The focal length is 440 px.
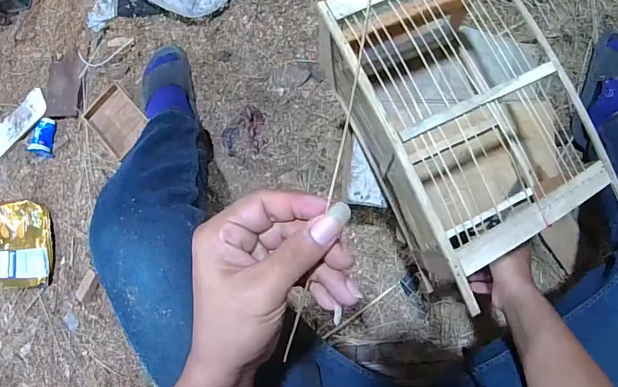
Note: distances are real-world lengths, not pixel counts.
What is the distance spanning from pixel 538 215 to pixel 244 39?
0.73 m

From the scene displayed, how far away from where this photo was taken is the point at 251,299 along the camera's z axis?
0.804ft

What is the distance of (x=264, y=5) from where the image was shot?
2.944ft

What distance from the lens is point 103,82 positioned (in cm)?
92.3

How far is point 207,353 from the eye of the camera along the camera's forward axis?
0.835 ft

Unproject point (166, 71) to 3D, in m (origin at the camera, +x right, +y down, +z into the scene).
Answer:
(-0.309, -0.267, 0.889)

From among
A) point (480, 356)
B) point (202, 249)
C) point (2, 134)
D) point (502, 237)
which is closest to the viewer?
point (202, 249)

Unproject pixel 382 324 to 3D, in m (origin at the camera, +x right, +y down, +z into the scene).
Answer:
(0.142, 0.250, 0.806)

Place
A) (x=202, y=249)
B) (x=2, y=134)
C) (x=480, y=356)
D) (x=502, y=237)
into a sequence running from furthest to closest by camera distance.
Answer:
(x=2, y=134) > (x=480, y=356) > (x=502, y=237) > (x=202, y=249)

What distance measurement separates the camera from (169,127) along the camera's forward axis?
0.71m

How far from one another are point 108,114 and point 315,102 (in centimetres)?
47.6

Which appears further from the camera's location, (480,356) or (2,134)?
(2,134)

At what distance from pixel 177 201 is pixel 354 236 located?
1.385 feet

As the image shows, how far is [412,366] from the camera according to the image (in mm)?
597

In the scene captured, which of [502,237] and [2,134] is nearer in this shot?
[502,237]

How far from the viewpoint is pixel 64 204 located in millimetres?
952

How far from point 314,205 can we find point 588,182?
31.8cm

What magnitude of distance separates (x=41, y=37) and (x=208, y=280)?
1.06m

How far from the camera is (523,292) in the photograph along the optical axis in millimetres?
445

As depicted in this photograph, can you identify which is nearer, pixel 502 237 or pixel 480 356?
pixel 502 237

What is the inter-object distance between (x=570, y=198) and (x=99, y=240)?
0.49 meters

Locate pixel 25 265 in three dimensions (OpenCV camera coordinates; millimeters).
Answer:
(-725, 176, 932)

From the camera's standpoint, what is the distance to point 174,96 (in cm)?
88.0
